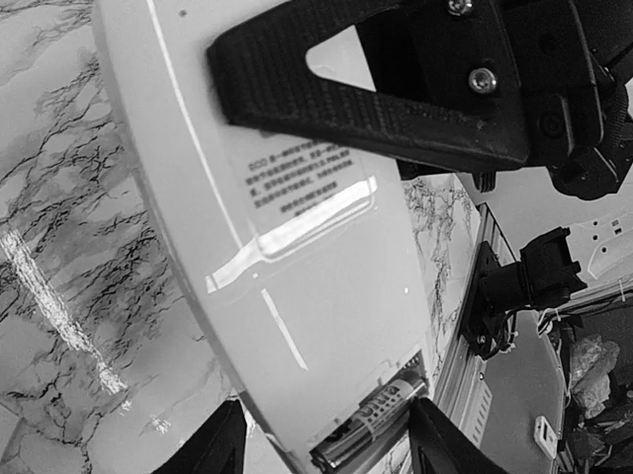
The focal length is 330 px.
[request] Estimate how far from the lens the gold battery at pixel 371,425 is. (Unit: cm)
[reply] ~8.0 cm
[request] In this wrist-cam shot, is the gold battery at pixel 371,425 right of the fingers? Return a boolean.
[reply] true
